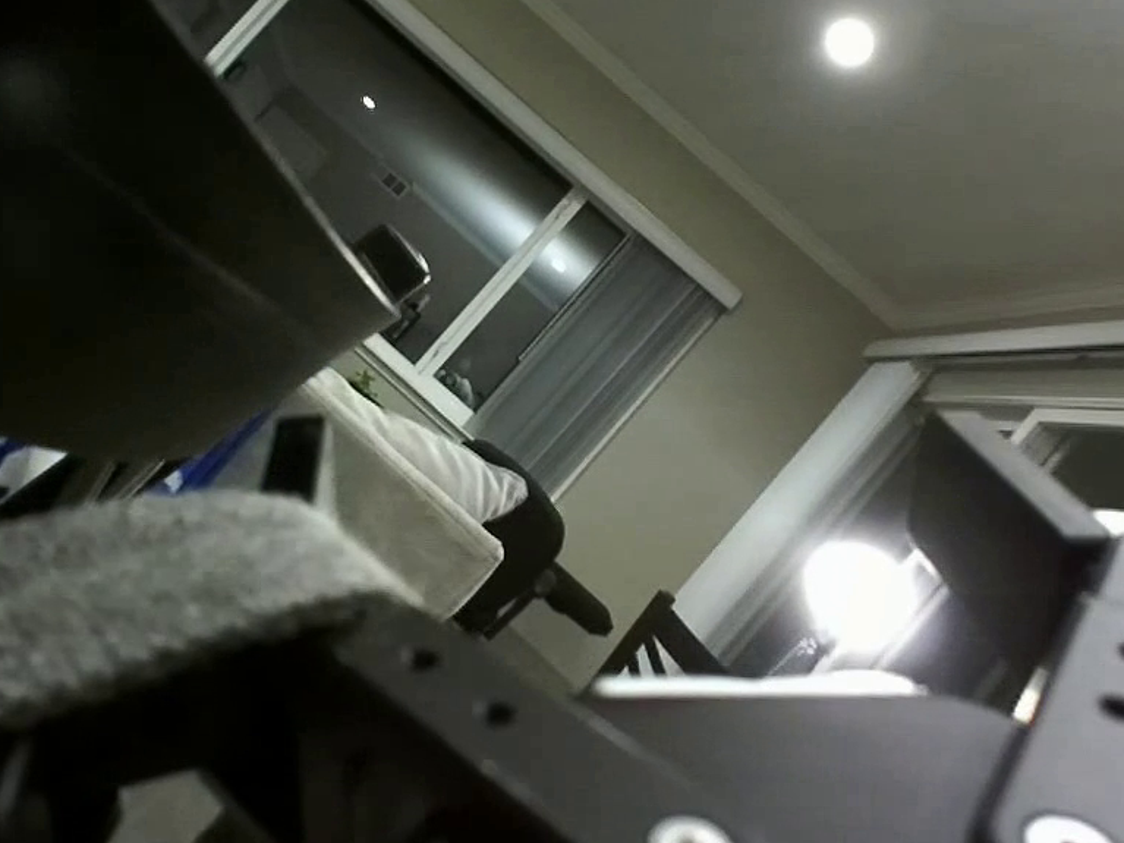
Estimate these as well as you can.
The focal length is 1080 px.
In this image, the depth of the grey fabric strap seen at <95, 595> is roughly 101 millimetres.
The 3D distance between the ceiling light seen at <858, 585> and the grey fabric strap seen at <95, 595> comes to 1588 millimetres.
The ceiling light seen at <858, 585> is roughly 143 millimetres across.
